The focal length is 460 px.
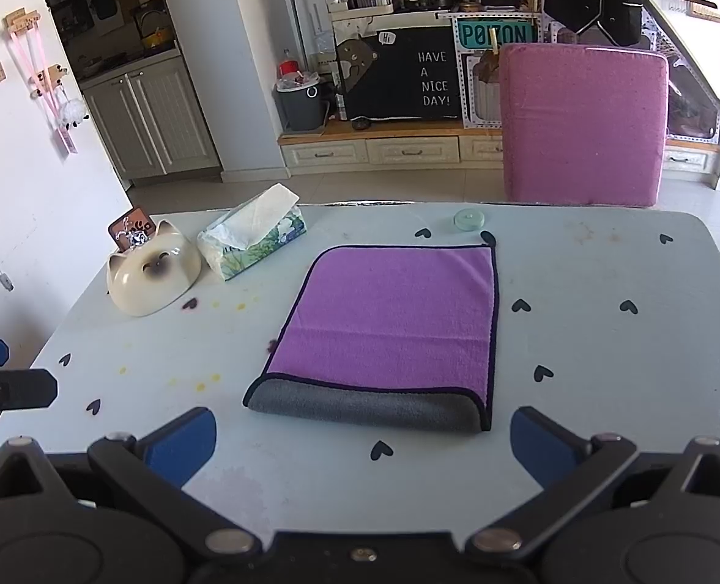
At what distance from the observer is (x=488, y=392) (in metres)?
0.507

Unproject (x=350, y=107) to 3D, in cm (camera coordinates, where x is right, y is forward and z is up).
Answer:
(-5.4, 228.6, 98.2)

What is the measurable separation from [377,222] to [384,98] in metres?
1.652

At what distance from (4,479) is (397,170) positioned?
2.423 metres

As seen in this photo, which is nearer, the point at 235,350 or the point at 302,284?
the point at 235,350

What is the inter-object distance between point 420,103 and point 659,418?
2.046 meters

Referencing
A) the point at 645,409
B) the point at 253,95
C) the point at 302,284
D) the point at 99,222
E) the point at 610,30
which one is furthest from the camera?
the point at 253,95

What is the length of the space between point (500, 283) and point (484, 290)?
0.030 meters

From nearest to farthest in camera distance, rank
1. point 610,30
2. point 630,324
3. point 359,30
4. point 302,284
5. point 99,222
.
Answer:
point 630,324 → point 302,284 → point 99,222 → point 610,30 → point 359,30

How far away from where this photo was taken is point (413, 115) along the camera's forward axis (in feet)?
7.251

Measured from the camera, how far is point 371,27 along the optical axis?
6.354ft

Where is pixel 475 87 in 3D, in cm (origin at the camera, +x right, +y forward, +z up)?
(53.9, 194.8, 97.1)

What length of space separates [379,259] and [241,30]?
191.1 cm

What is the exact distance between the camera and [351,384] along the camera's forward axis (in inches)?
21.67

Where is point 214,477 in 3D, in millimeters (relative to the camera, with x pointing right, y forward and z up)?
(-173, 488, -219)

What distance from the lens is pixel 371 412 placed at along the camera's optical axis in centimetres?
50.6

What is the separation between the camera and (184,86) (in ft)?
7.558

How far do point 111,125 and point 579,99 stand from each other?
276.1 centimetres

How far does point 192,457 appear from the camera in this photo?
112 mm

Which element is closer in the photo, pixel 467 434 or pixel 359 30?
pixel 467 434

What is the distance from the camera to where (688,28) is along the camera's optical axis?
4.502ft

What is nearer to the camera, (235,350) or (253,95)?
(235,350)

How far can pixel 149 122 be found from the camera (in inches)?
99.12
